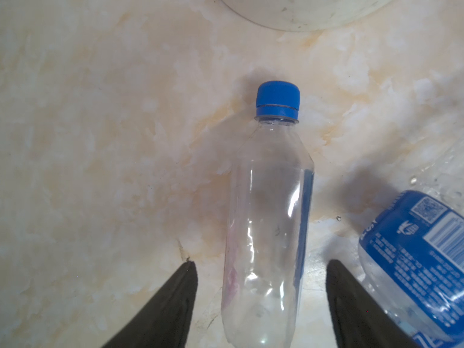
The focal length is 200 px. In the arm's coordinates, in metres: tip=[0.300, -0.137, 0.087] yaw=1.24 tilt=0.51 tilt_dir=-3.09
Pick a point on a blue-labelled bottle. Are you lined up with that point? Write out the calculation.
Blue-labelled bottle: at (454, 261)
Where the gripper would land: (276, 223)
Error right in the picture ≈ 0.090 m
Error up in the picture ≈ 0.005 m (measured parallel to the ground, though from here the point appears below the landing spot)
Picture right, in the arm's axes = (cos(yaw), sin(yaw)) = (cos(1.24), sin(1.24)) = (0.325, 0.946)
Picture up, in the arm's axes = (-sin(yaw), cos(yaw)) = (-0.946, 0.325)
Move = error right × picture right + error up × picture up = 0.090 × (0.325, 0.946) + 0.005 × (-0.946, 0.325) = (0.025, 0.087) m
New position = tip + move = (0.300, -0.137) + (0.025, 0.087) = (0.325, -0.050) m
Length of the move = √(0.025² + 0.087²) = 0.091 m
Lined up (within 0.02 m)? 0.091 ≥ 0.02, so no
